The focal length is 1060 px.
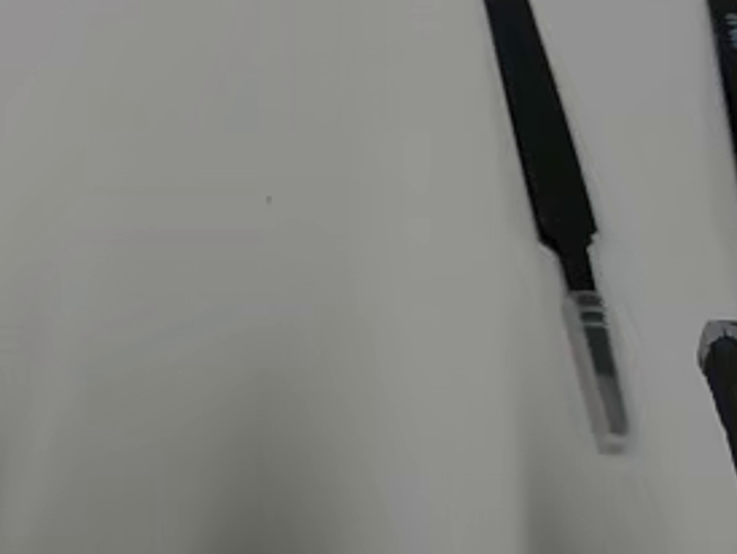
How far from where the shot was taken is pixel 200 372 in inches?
5.73

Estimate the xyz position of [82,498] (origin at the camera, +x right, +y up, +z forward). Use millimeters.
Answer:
(-36, -28, 130)

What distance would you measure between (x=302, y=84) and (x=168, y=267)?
0.163 feet

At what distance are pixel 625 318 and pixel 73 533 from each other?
0.09m

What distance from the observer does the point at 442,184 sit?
0.580 feet

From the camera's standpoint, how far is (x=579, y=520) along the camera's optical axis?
138mm

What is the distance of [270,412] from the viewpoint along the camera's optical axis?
14.3 cm

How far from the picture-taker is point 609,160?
0.608 ft

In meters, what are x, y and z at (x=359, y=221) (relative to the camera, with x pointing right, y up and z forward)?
(-0.002, 0.009, 0.169)

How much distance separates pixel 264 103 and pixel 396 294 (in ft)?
0.15

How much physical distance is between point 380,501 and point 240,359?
0.093 feet

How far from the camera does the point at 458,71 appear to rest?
19.7 centimetres

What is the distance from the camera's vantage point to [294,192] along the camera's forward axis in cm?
17.1

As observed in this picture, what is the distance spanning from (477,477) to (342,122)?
0.233 ft

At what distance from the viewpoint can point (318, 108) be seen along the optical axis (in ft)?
0.61

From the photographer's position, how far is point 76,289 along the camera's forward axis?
152 mm

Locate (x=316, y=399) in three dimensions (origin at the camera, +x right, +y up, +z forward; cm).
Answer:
(-0.7, -1.7, 14.5)

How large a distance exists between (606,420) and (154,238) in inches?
2.79
